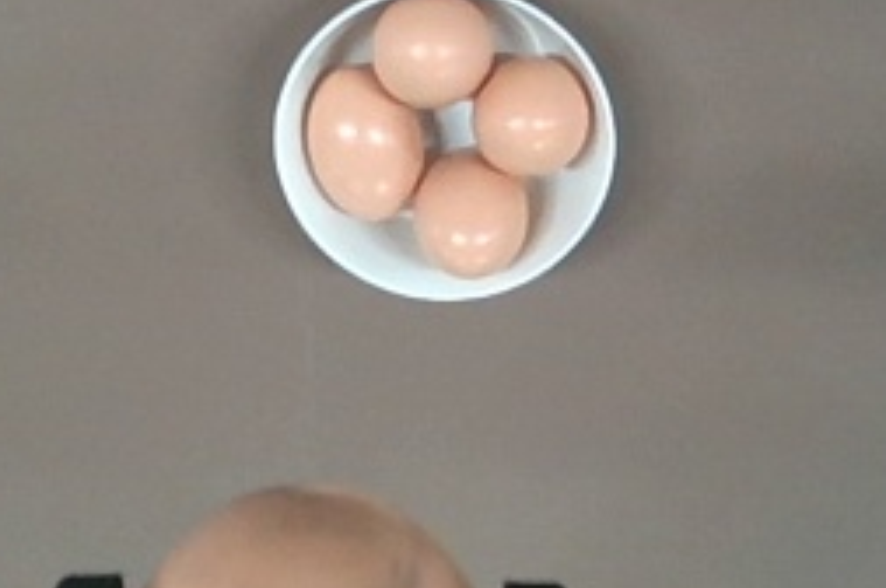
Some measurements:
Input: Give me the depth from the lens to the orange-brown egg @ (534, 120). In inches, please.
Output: About 18.3 in.
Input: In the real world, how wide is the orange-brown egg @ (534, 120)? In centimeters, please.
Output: Just about 4.0 cm.
